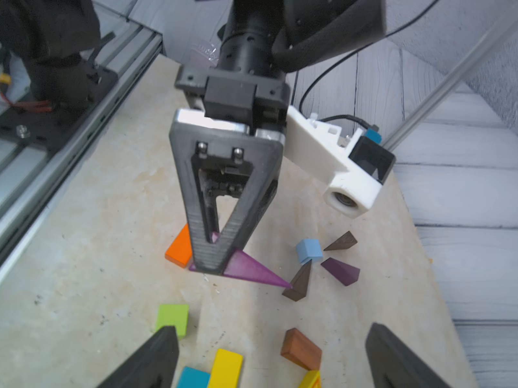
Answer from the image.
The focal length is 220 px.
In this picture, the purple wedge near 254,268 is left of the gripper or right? left
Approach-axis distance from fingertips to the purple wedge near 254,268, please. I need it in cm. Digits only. 4.0
